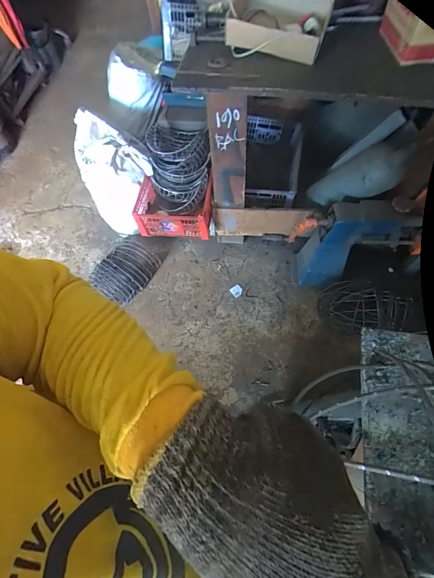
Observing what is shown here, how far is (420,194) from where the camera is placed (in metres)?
1.082

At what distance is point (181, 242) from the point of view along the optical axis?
1487 millimetres

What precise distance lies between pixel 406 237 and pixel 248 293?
0.642 metres

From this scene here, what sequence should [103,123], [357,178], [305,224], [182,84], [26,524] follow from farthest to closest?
1. [103,123]
2. [305,224]
3. [357,178]
4. [182,84]
5. [26,524]

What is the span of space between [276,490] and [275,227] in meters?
1.238

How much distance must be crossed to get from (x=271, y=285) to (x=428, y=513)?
43.46 inches

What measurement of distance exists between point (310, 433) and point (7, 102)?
7.663ft

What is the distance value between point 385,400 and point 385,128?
1102mm

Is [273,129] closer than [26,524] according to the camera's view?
No

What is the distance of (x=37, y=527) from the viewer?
170mm

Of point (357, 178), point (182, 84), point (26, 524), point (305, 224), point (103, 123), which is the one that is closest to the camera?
point (26, 524)

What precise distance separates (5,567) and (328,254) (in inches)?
47.02

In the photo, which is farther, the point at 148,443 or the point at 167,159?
the point at 167,159

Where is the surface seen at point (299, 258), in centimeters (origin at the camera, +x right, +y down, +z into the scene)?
(37.8, -13.8, 139.0)

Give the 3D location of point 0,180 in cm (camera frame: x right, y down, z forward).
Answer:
(-121.1, -60.6, 170.2)

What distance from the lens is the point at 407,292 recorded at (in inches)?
52.70

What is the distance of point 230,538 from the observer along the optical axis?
147mm

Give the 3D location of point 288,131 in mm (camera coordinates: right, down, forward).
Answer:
(342, -756, 1461)

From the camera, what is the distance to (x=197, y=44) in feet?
3.040

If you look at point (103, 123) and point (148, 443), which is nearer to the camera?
point (148, 443)

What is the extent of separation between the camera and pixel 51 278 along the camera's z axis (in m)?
0.254

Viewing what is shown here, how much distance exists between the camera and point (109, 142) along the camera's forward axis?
124.2 centimetres

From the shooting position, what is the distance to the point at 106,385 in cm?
20.6
